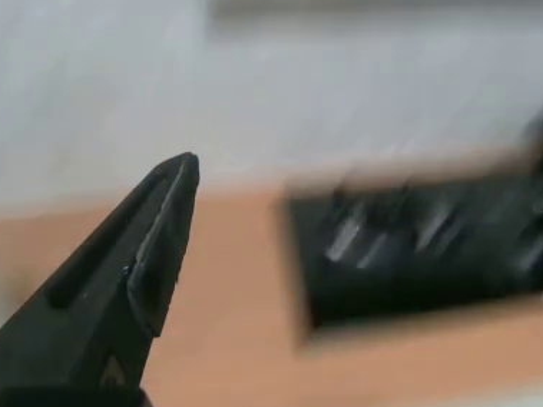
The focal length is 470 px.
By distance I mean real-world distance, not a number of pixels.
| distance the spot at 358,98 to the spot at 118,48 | 440 mm |
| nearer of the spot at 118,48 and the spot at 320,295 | The spot at 320,295 |
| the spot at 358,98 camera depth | 893 mm |
